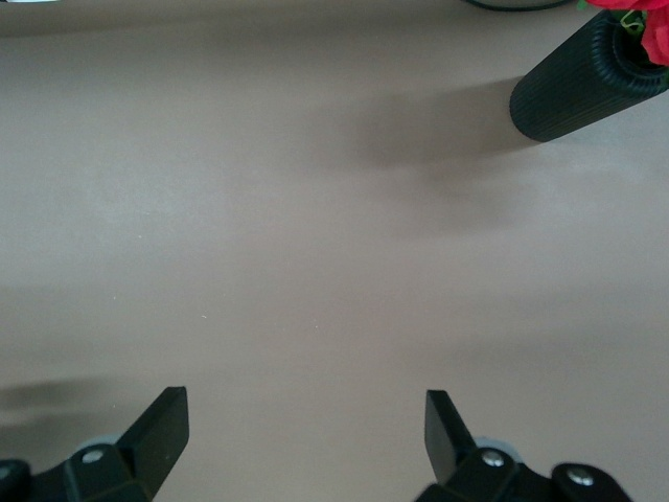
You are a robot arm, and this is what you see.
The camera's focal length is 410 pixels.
**Question:** Not the pixel distance, the real one: how far is the point at (41, 197) from the point at (75, 267) (cm)? Reply in plain English.
**Answer:** In the real scene, the point at (41, 197) and the point at (75, 267) are separated by 10.9 cm, point to point.

**Question:** What is the depth value of the point at (532, 189) (cm)? Reply in plain English.
**Answer:** The picture puts the point at (532, 189) at a depth of 55.3 cm.

**Question:** Between the point at (120, 398) and the point at (532, 189), how far is it (cm)? Reply in plain English.
**Answer:** A straight line from the point at (532, 189) to the point at (120, 398) would be 65.4 cm long.

**Question:** For the log: distance between the point at (616, 77) and the point at (225, 391) (cm)? Reply in plain English.
**Answer:** The actual distance between the point at (616, 77) and the point at (225, 391) is close to 58.8 cm.

**Question:** How far away from the viewer does the point at (99, 77) sit (cm)? Reply in plain English.
**Answer:** The point at (99, 77) is at a depth of 55.2 cm.

**Question:** closer to camera: the point at (616, 77) or the point at (75, 267)? Reply in plain English.
**Answer:** When the point at (616, 77) and the point at (75, 267) are compared by distance to the camera, the closer is the point at (616, 77).

**Question:** How far away does the point at (41, 197) sit from the point where this was shot (cm)? Reply in plain English.
**Answer:** The depth of the point at (41, 197) is 56.4 cm.

